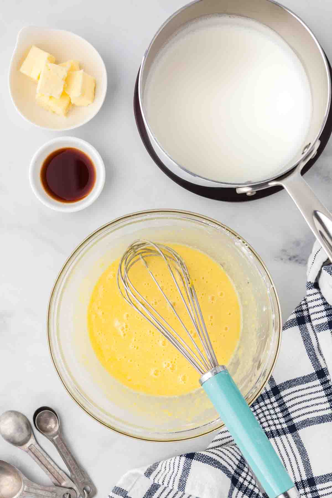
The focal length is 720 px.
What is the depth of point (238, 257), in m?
0.677
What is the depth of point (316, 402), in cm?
67.2
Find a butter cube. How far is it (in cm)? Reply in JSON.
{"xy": [80, 87], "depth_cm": 66.1}
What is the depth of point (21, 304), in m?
0.694
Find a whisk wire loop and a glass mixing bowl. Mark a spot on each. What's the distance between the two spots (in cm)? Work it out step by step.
Whisk wire loop: at (183, 292), depth ≈ 67.9 cm
Glass mixing bowl: at (125, 399), depth ≈ 68.2 cm
Offset across the image ≈ 11.5 cm
Depth offset = 68.2 - 67.9 = 0.3 cm
Straight-line distance = √(offset across the image² + depth offset²) = √(11.5² + 0.3²) = 11.5 cm
